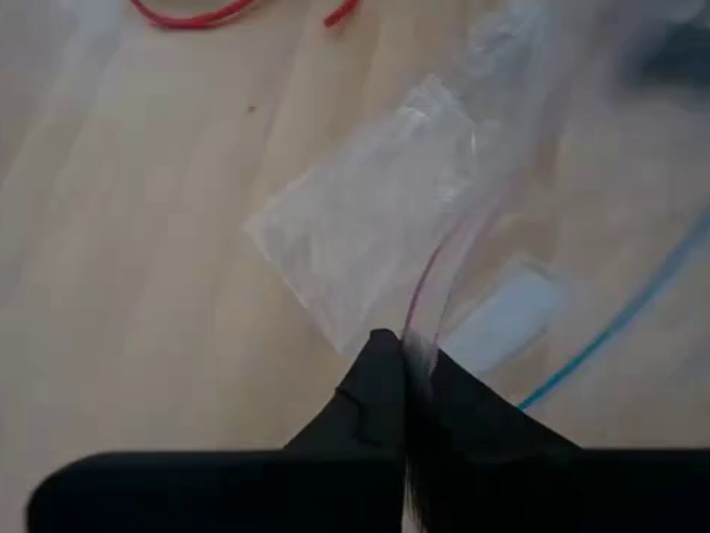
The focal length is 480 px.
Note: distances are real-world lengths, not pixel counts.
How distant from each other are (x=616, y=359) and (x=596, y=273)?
2.9 centimetres

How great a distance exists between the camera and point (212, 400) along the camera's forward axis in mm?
186

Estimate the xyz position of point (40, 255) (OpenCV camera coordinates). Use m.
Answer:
(-0.162, -0.006, 0.248)

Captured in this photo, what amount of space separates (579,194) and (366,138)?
9.1 cm

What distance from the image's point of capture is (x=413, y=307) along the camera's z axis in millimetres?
175

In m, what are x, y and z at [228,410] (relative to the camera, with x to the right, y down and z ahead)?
(-0.048, 0.055, 0.182)

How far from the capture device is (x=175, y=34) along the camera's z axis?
0.284 m

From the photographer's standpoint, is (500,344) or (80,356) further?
(80,356)

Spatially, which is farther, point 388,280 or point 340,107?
point 340,107

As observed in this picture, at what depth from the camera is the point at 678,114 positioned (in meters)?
0.171

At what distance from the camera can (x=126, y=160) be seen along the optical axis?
10.02 inches

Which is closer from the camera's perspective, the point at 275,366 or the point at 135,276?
the point at 275,366

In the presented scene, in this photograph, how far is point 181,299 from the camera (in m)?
0.209

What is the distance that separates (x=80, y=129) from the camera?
0.909 feet

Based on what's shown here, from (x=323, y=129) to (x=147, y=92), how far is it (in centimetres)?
12.0

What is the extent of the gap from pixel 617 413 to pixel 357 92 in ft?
0.550

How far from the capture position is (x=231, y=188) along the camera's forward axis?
22.4 centimetres
